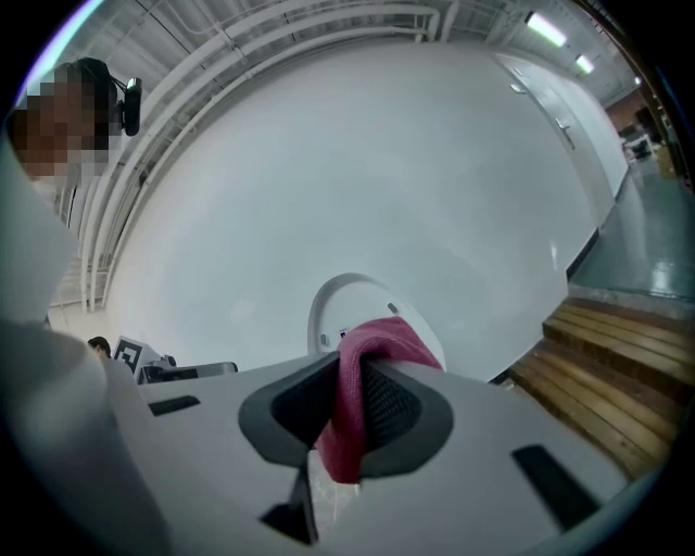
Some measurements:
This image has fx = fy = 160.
Tell me the distance from the camera to the spot at <299, 212>. Measure in mm.
Answer:
708 mm
What's the camera's distance to the spot at <251, 338>, in mm?
Answer:
767 mm
Judge whether the spot at <439, 219> lies more than 500 mm away from the camera. (yes/no)
Answer:
Yes
Give an estimate of the distance between the spot at <439, 219> and the lid seen at <353, 307>. Measure in mm.
Answer:
534 mm
